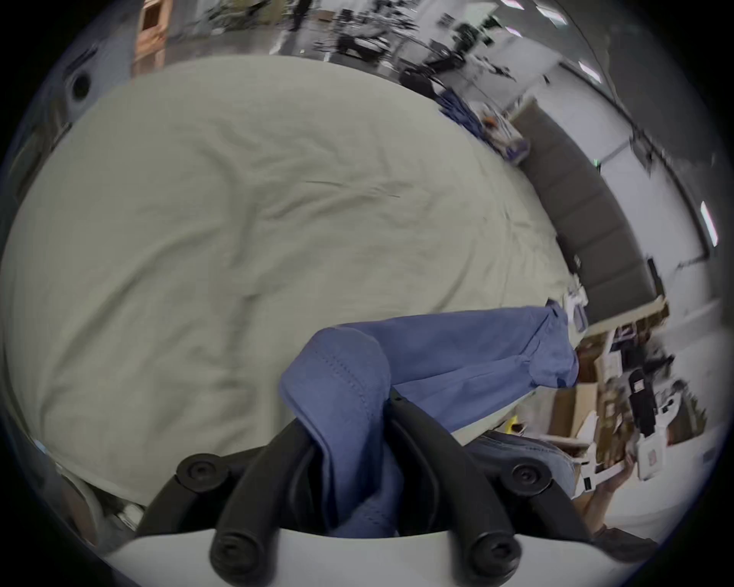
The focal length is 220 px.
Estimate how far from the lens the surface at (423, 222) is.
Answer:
approximately 29.3 cm
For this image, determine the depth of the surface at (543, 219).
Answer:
approximately 49.2 cm
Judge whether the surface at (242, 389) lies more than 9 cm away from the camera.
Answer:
yep
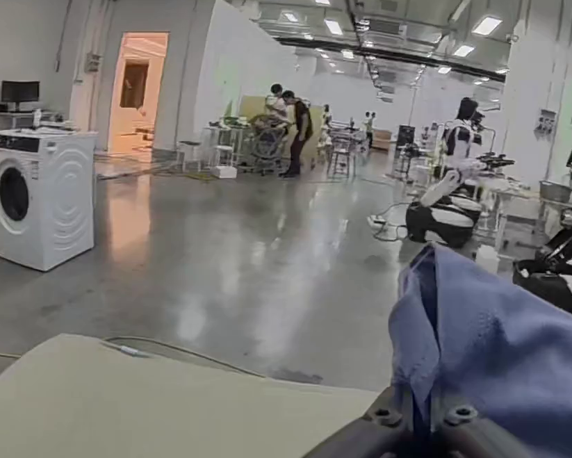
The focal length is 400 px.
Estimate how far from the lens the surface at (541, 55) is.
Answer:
approximately 454.0 cm
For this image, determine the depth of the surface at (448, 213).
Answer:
approximately 377.3 cm
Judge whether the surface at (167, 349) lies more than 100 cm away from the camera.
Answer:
yep
